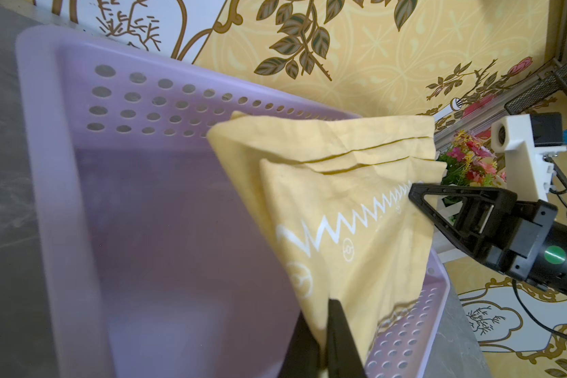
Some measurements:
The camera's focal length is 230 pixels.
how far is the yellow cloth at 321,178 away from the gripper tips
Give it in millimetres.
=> 70 mm
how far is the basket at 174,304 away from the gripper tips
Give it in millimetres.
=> 121 mm
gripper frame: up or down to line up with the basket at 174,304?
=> down
